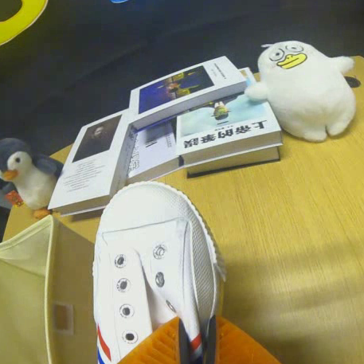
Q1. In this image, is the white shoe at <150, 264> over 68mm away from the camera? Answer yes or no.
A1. Yes.

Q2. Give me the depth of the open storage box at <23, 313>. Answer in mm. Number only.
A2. 333

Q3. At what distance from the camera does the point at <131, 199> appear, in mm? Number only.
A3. 171

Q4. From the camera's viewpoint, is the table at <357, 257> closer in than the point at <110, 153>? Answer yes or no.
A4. Yes.

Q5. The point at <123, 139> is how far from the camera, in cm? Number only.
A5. 52.7

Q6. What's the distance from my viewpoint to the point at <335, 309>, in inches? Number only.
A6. 9.5

